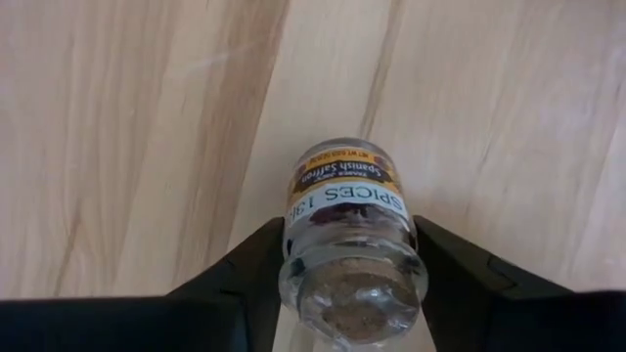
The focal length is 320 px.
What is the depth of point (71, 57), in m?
0.136
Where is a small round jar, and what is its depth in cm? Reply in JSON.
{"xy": [349, 248], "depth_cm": 7.3}
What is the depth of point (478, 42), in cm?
12.5
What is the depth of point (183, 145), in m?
0.134
